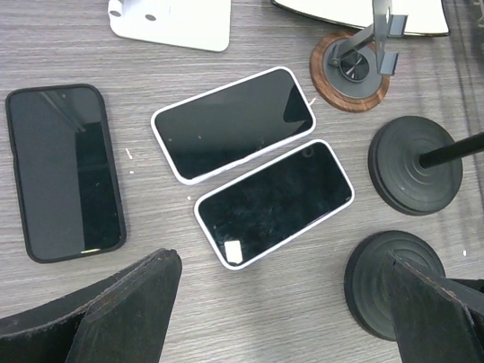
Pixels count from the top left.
Q1. If the camera image were mistakenly flipped horizontally, would the black phone at column 65, row 172 appear to the right or left of the gripper? Format: JSON
A1. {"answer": "right"}

Q2. If this photo were printed across a two-page spread, which page would the wooden-based stand at column 350, row 73 be on, right or left? Format: JSON
A2. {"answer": "right"}

Q3. Nudging the wooden-based stand at column 350, row 73 so it sits further from the image's vertical centre line means moving it which way, left or right? Format: JSON
A3. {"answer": "right"}

